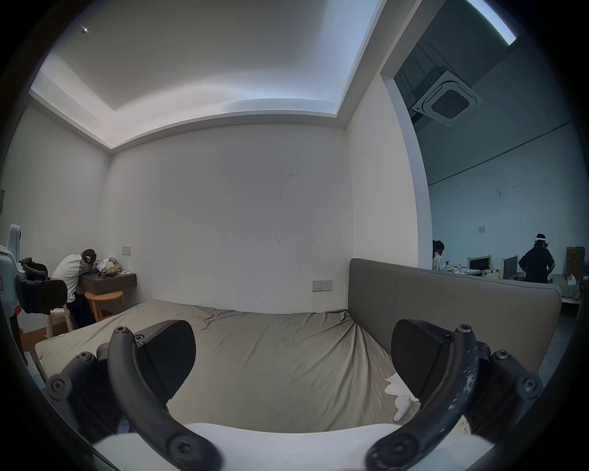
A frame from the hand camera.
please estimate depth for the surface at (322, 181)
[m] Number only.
1.56

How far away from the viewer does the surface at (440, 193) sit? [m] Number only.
3.96

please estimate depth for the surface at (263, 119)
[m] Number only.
1.51

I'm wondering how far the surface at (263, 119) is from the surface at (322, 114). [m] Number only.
0.59

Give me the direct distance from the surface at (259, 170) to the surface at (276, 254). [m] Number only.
0.79

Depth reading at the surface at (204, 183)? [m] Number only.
1.51

